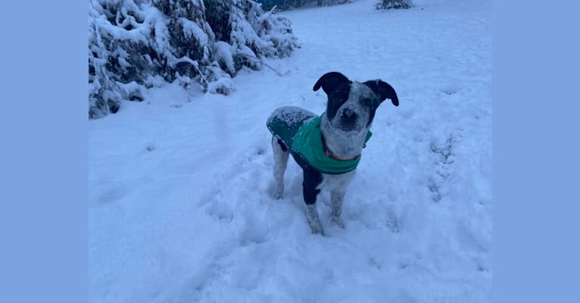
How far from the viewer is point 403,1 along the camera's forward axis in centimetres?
1577

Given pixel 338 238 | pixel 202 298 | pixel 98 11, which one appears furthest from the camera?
pixel 98 11

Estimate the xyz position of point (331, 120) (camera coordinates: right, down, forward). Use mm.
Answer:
(362, -275, 2555)

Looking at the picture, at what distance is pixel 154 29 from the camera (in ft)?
20.1

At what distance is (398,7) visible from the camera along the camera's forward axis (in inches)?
622

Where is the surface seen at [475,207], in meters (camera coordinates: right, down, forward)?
(1.99, 0.60, 3.12)

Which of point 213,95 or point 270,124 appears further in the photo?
point 213,95

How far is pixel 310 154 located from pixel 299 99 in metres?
3.50

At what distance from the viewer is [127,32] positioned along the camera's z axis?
18.7 ft

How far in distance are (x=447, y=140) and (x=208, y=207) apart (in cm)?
351

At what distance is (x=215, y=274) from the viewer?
98.8 inches

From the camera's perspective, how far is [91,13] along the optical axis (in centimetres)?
559

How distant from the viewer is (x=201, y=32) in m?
6.24

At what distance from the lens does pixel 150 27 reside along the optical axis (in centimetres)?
607

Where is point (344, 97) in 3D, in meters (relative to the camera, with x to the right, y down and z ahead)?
(0.47, -0.47, 2.51)

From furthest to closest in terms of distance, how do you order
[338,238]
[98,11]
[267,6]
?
[267,6] → [98,11] → [338,238]

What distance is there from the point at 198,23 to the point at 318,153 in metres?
5.13

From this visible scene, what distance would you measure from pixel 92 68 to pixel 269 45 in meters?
4.27

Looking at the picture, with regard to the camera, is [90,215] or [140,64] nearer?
[90,215]

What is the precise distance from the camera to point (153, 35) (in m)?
6.20

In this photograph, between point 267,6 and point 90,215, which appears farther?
point 267,6

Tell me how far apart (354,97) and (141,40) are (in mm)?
5342

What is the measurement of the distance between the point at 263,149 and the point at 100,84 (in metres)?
3.32
